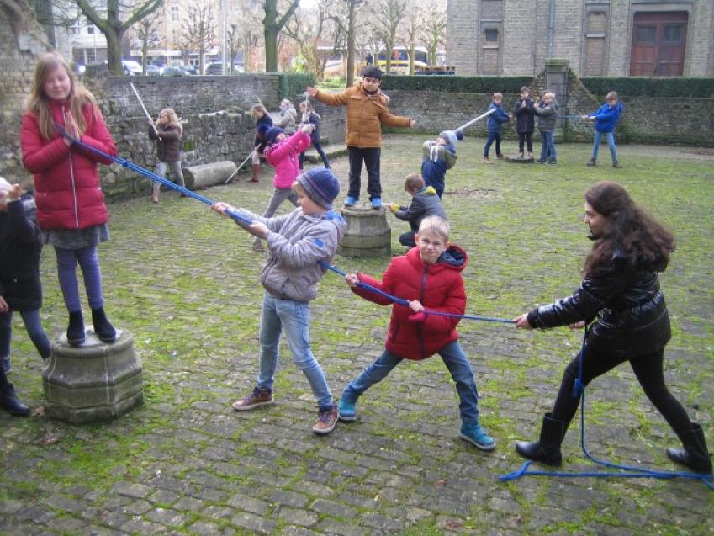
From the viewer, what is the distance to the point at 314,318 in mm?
7496

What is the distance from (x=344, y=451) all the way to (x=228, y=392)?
1.28m

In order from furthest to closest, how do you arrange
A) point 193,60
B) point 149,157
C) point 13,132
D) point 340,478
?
1. point 193,60
2. point 149,157
3. point 13,132
4. point 340,478

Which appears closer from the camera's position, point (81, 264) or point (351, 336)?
point (81, 264)

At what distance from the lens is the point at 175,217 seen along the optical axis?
12.5 metres

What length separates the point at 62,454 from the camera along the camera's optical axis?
4.77 m

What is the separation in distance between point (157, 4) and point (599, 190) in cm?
2863

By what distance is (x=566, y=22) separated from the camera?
38.3 metres

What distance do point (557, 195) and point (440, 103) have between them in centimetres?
1481

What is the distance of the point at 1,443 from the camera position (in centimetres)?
490

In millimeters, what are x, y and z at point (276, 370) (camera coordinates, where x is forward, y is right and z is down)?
(6161, -664, 844)

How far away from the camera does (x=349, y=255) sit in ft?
32.5

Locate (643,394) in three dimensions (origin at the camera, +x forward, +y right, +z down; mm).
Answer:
(5792, 2218, 976)

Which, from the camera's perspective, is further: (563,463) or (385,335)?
(385,335)

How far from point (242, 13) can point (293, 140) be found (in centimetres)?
5245

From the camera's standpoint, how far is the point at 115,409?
5.19 metres

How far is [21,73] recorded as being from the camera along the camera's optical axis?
1335 centimetres

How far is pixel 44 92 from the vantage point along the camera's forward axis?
474 centimetres

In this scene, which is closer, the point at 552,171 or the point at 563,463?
the point at 563,463

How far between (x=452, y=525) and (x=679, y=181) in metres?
15.1

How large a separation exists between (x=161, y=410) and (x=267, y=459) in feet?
3.55

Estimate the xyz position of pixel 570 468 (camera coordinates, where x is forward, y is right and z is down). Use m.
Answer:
(4.69, 1.34, 1.25)

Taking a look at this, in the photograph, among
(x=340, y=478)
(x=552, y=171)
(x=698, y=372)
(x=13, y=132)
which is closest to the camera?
(x=340, y=478)
